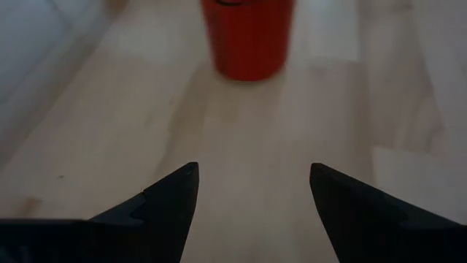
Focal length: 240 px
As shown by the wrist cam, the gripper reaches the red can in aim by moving up.
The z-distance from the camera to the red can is six inches.
